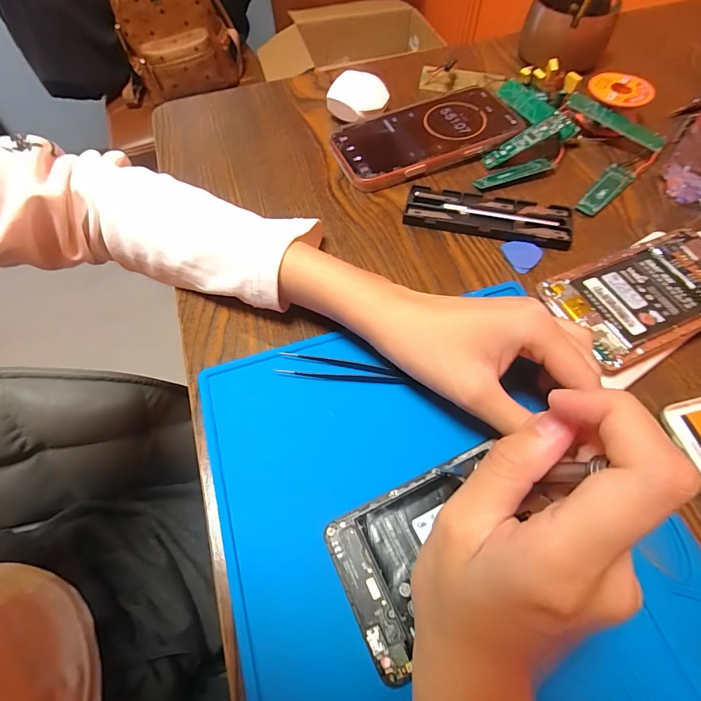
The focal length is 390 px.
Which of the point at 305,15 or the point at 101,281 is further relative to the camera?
the point at 101,281

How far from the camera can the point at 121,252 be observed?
0.279 m

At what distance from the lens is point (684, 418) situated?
23.1cm

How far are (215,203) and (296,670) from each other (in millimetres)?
272

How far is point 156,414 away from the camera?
471mm

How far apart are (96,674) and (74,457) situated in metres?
0.225

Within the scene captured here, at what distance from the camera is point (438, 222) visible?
0.311 meters

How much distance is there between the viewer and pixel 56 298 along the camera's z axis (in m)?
1.243

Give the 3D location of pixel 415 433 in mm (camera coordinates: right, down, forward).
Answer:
(39, 50, 237)

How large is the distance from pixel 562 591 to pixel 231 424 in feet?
0.623

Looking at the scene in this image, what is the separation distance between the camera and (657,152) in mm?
341

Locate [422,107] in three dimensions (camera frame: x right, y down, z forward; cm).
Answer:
(6.7, -22.8, 37.1)

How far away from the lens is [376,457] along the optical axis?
9.31 inches

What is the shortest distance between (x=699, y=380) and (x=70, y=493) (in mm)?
622

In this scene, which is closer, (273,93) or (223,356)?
(223,356)

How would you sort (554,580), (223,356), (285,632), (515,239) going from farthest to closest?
(515,239), (223,356), (285,632), (554,580)

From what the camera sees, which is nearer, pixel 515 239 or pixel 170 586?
pixel 515 239

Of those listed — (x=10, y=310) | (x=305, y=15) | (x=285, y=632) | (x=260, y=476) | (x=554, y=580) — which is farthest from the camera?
(x=10, y=310)

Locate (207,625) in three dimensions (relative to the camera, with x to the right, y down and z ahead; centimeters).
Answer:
(-14.9, 28.7, 41.3)

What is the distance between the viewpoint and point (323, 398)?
0.817ft

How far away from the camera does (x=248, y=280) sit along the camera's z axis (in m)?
0.247

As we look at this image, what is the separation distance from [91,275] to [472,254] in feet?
4.405

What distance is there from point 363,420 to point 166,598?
1.075 feet
